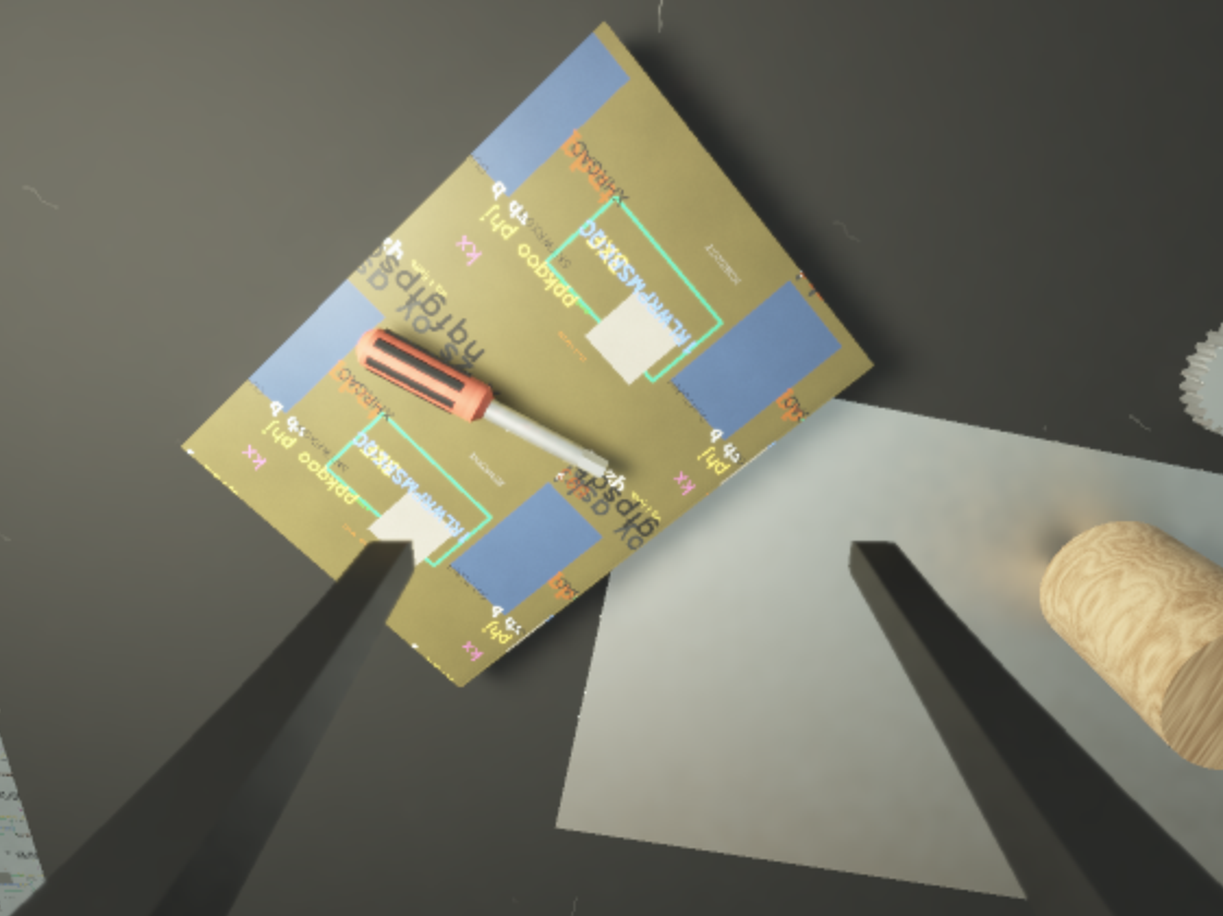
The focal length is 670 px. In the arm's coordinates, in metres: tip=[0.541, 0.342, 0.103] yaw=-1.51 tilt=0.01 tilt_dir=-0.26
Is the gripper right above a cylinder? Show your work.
Cylinder: pixel (1189, 646)
Where the gripper would land: (630, 378)
Gap right in the picture ≈ 0.179 m
Gap up in the picture ≈ -0.075 m
Picture right, in the arm's axes = (cos(yaw), sin(yaw)) = (cos(-1.51), sin(-1.51)) = (0.061, -0.998)
Picture up, in the arm's axes = (-sin(yaw), cos(yaw)) = (0.998, 0.061)
Move = gap right × picture right + gap up × picture up = 0.179 × (0.061, -0.998) + (-0.075) × (0.998, 0.061) = (-0.064, -0.183) m
Goal = tip + move = (0.541, 0.342) + (-0.064, -0.183) = (0.477, 0.159) m
Distance to move = √((-0.064)² + (-0.183)²) = 0.194 m
Lined up (within 0.02 m)? 0.194 ≥ 0.02, so no
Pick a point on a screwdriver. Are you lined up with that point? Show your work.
Screwdriver: pixel (461, 393)
Where the gripper would land: (630, 378)
Gap right in the picture ≈ -0.056 m
Gap up in the picture ≈ -0.002 m
Picture right, in the arm's axes = (cos(yaw), sin(yaw)) = (cos(-1.51), sin(-1.51)) = (0.061, -0.998)
Picture up, in the arm's axes = (-sin(yaw), cos(yaw)) = (0.998, 0.061)
Move = gap right × picture right + gap up × picture up = -0.056 × (0.061, -0.998) + (-0.002) × (0.998, 0.061) = (-0.005, 0.056) m
Goal = tip + move = (0.541, 0.342) + (-0.005, 0.056) = (0.536, 0.398) m
Distance to move = √((-0.005)² + 0.056²) = 0.056 m
Lined up (within 0.02 m)? 0.056 ≥ 0.02, so no
